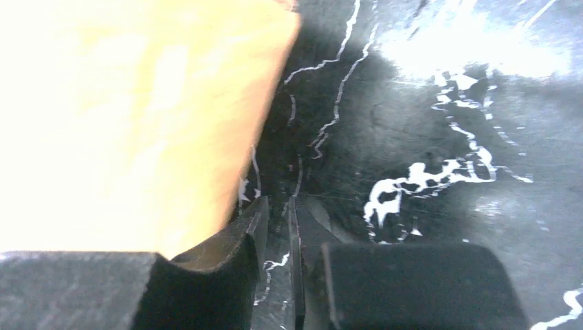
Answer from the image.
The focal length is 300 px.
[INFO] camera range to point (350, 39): 14.7 centimeters.
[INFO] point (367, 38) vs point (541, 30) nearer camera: Point (541, 30).
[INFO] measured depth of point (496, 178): 13.1 centimeters.
